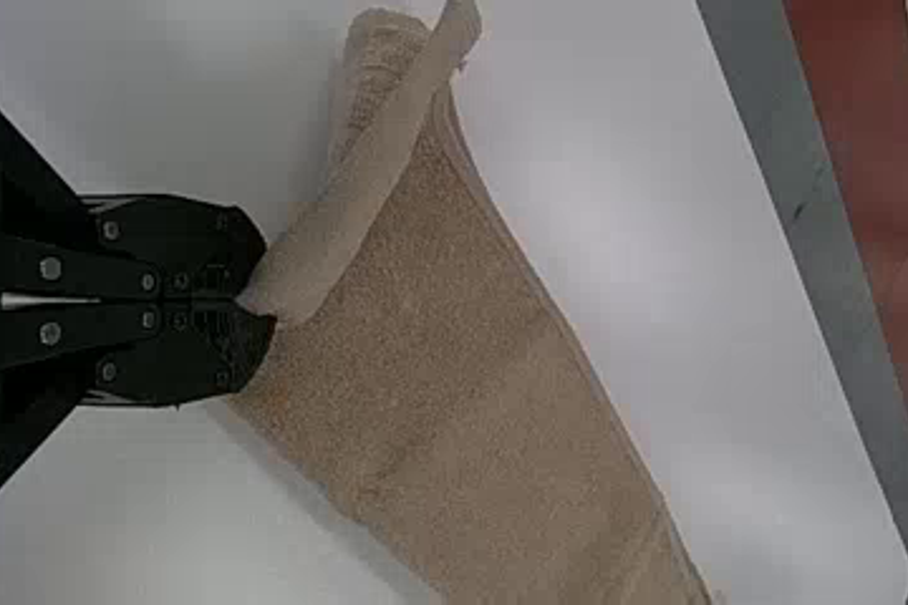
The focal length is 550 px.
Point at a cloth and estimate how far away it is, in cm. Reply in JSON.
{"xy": [424, 394], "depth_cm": 30.9}
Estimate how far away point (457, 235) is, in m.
0.308
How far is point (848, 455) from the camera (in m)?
0.595
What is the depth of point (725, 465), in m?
0.473
